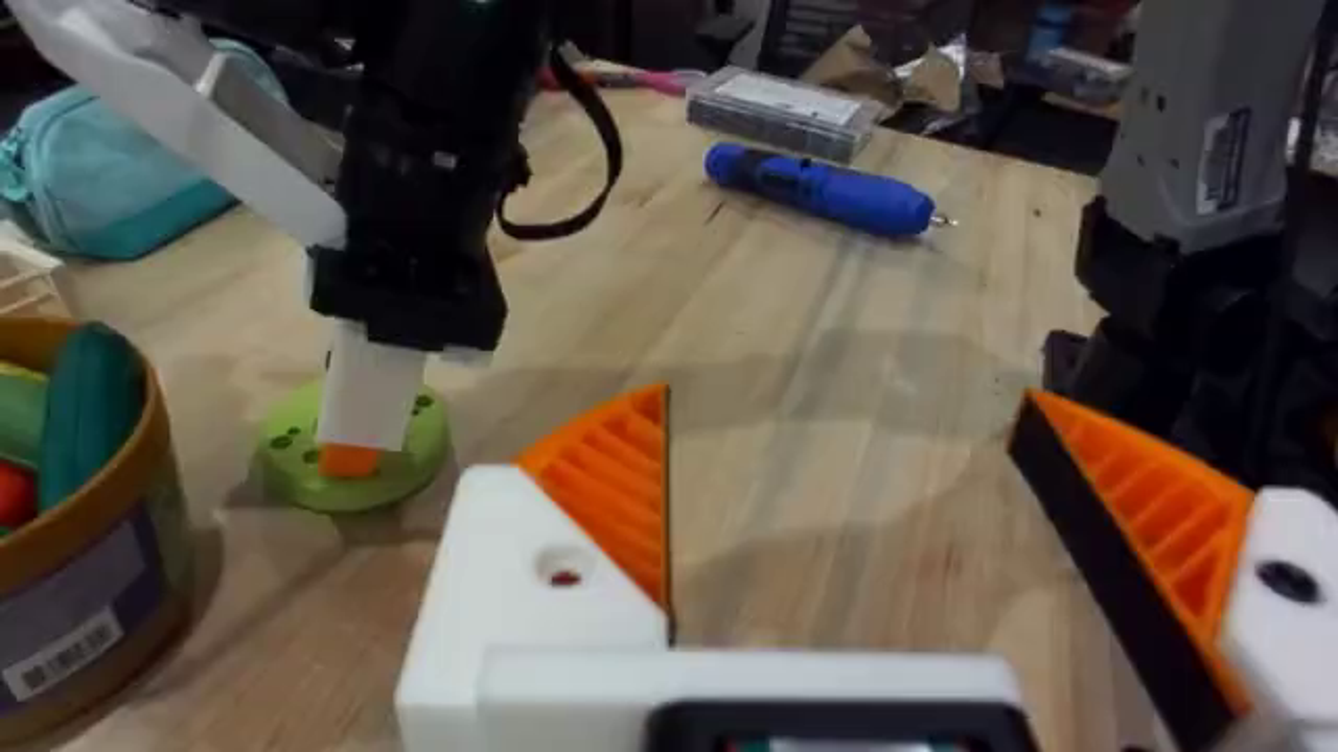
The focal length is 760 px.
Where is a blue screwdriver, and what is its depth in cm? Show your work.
Position in the image: (820, 191)
Edges: (707, 150), (932, 222)
Span in the image = √((932 − 707)² + (222 − 150)²) = 236 px
True span ≈ 20.9 cm
Distance from the camera = focal length × true span / span in the image = 760 × 20.9 / 236 = 67.3 cm
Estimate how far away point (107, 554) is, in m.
0.244
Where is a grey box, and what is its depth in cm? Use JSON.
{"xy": [785, 109], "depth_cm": 79.8}
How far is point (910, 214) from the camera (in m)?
0.633
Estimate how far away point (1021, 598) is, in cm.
36.1
